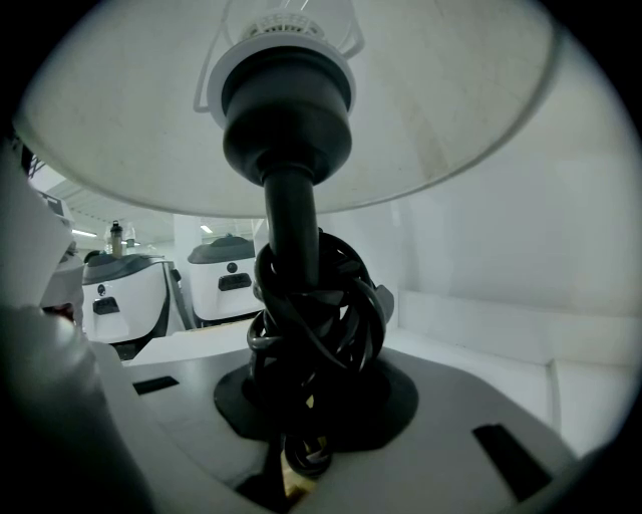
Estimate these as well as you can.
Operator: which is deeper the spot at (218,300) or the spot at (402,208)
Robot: spot at (218,300)
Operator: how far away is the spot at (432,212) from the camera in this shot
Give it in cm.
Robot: 22.3
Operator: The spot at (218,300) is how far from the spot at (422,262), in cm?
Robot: 83.9
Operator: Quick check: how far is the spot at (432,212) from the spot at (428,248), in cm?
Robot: 6.4
